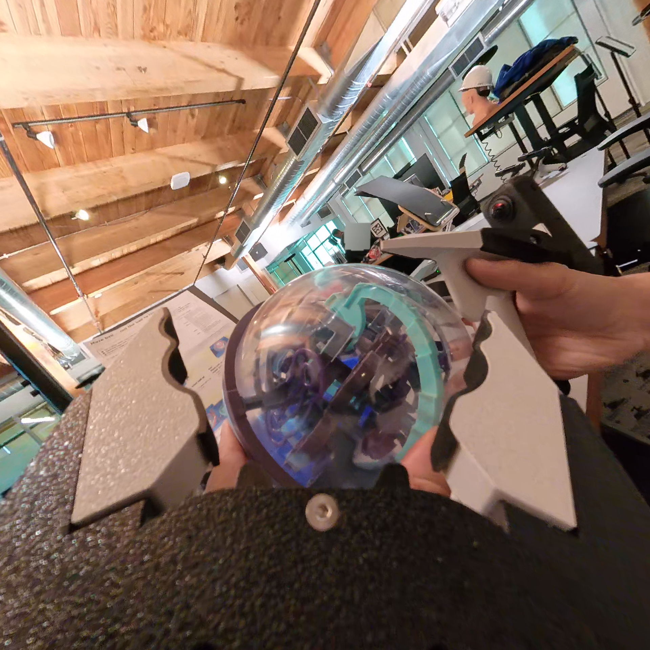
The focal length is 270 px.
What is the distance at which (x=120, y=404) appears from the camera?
0.246ft

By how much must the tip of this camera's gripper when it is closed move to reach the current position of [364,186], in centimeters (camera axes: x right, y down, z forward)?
(20.3, -70.6, 126.4)

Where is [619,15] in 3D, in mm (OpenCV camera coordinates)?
(4643, -4872, 4296)

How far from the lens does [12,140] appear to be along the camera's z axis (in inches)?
91.74

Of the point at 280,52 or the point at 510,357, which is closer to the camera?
the point at 510,357

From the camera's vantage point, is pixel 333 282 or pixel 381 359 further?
pixel 333 282

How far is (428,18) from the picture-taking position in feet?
14.435

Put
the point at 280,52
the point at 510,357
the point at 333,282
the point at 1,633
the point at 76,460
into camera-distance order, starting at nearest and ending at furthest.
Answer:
1. the point at 1,633
2. the point at 76,460
3. the point at 510,357
4. the point at 333,282
5. the point at 280,52

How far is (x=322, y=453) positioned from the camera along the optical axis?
12.5cm

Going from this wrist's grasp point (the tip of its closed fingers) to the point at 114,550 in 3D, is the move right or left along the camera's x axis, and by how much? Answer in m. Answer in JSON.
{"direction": "left", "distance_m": 0.037}

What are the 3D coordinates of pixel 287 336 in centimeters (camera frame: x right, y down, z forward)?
(-2.0, 0.6, 14.6)

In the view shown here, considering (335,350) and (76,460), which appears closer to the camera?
(76,460)

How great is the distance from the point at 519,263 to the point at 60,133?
390.3cm

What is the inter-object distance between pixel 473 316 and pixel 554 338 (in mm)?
77

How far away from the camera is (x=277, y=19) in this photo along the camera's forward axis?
9.597 ft

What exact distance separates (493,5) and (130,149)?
5.755 meters

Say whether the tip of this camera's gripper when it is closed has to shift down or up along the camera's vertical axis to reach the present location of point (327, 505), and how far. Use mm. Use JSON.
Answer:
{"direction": "down", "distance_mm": 49}

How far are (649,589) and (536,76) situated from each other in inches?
118.61

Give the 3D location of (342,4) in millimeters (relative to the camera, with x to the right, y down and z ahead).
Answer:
(207, -3875, 3295)

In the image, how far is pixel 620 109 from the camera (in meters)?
3.595

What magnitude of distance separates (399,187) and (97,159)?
346.9cm

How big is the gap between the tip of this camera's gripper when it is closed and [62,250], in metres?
5.048

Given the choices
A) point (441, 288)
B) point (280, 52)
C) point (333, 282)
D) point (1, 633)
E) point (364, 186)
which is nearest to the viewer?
point (1, 633)

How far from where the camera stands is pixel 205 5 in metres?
2.367

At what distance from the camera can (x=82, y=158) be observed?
9.469 feet

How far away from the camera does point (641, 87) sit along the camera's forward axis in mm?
3890

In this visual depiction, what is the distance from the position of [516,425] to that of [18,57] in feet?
10.598
